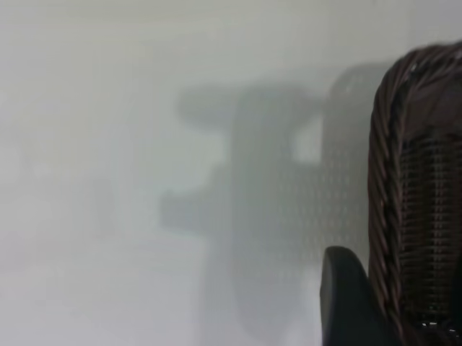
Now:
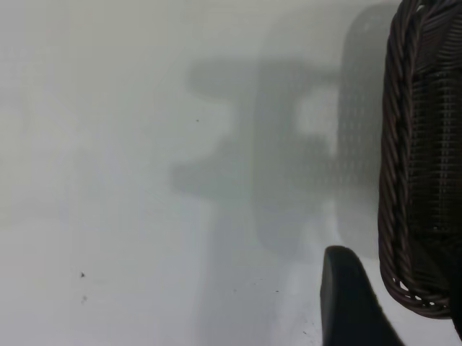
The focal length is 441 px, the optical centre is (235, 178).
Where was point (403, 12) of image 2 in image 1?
[389, 84]
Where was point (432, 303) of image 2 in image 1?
out of view
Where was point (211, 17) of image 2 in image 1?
[181, 78]
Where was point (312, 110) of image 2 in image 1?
[293, 177]
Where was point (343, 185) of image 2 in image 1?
hidden
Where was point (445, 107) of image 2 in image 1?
[436, 177]
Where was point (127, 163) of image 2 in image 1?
[87, 237]
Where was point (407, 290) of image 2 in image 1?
out of view
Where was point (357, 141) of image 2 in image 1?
[342, 211]
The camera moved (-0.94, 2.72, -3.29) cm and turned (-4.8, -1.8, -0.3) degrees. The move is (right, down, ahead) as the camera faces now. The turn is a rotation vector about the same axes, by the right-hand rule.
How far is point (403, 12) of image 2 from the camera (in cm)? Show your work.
Same point in image 1: (389, 84)
Lens distortion: small
Without the rotation = (389, 84) rotated by (4.8, 1.8, 0.3) degrees = (409, 44)
Parallax in y = 44 - 12 = 32 px
Pixels from centre = 44 - 178 = -134 px
Depth = (focal length * move down - pixels from centre * move ahead) / parallax = (441 * 2.72 - (-134) * (-3.29)) / 32 = (1199.52 - 440.86) / 32 = 758.66 / 32 = 23.7 cm
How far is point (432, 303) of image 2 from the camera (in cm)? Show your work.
Same point in image 1: out of view, so can't triangulate
Depth ~ 26.3 cm
